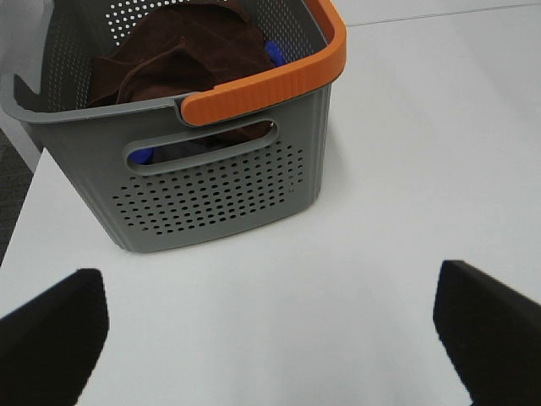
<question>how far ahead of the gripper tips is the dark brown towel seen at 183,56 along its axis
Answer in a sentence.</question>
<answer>The along-axis distance from the fingertips to the dark brown towel seen at 183,56 works out to 382 mm.</answer>
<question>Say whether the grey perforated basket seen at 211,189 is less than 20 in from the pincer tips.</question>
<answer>yes</answer>
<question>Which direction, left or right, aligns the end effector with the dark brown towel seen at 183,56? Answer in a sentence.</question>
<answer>The side of the gripper that the dark brown towel seen at 183,56 is on is the left.</answer>
